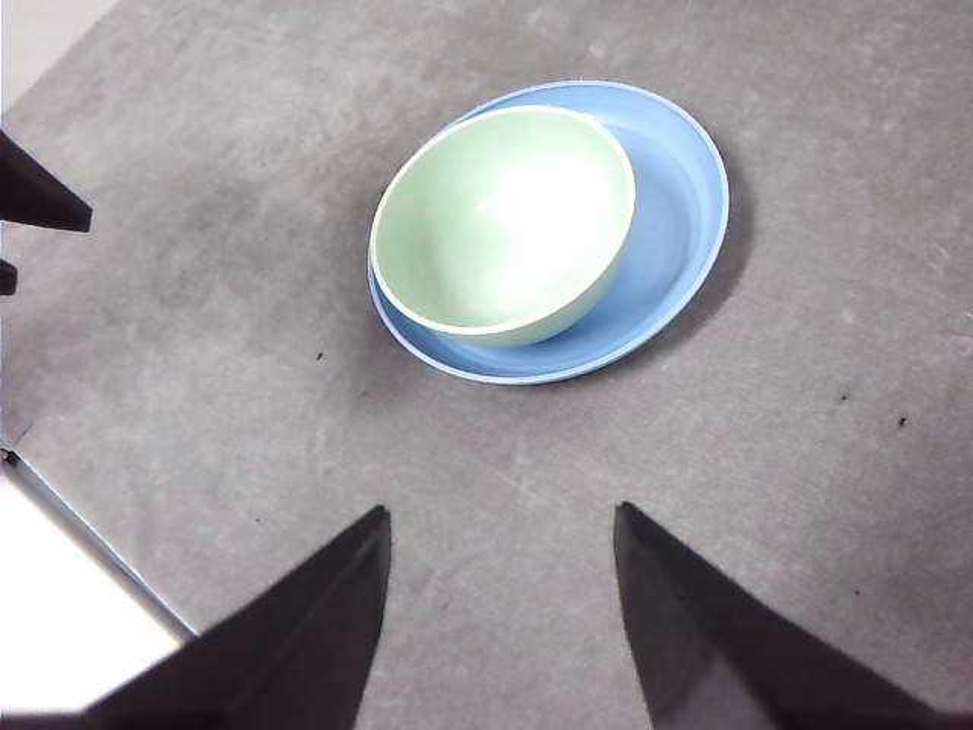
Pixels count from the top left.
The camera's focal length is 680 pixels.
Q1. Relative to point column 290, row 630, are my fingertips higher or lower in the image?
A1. In the image, the fingertips appear higher than point column 290, row 630.

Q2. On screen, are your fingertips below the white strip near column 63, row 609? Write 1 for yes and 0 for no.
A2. 0.

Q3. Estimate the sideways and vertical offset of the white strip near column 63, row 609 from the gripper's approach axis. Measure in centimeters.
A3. To line the gripper up with the white strip near column 63, row 609 in its own frame, it should move 23.8 cm to the left and 18.9 cm down.

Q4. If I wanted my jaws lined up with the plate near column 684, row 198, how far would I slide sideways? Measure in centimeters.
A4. Roughly 10.1 cm to the right for the plate near column 684, row 198.

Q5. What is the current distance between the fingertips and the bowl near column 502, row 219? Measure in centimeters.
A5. Around 29.4 cm to the bowl near column 502, row 219.

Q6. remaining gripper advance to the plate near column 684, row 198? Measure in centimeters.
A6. Something like 27.7 cm.

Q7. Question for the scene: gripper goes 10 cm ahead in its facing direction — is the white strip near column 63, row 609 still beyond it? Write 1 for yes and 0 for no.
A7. 1

